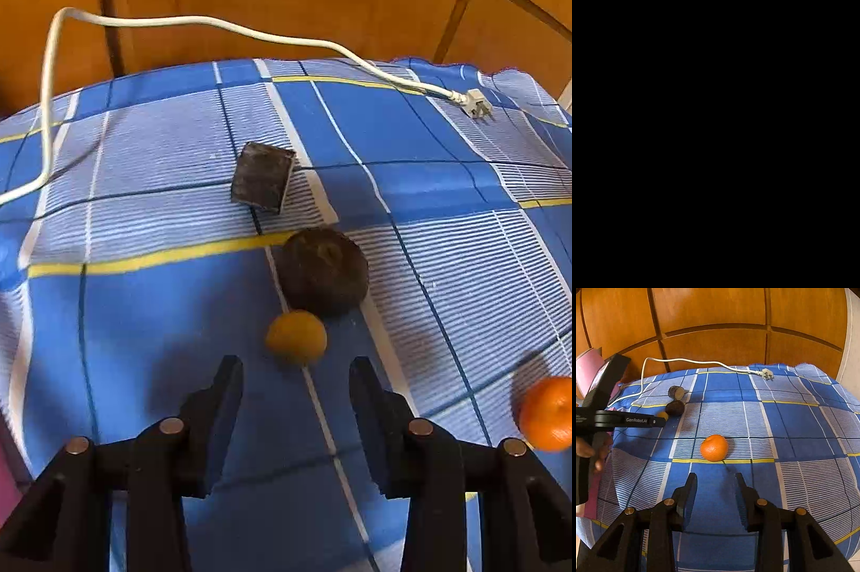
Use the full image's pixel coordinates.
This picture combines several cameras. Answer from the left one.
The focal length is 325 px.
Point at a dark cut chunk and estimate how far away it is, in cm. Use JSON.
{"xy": [263, 177], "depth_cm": 15.2}
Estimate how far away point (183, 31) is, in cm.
22.7
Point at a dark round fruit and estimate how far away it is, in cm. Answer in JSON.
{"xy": [325, 270], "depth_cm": 14.0}
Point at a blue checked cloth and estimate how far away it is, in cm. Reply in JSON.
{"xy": [172, 318], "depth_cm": 13.9}
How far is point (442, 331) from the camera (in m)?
0.157
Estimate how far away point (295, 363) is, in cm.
13.4
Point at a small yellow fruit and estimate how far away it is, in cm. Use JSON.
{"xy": [296, 336], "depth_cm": 12.6}
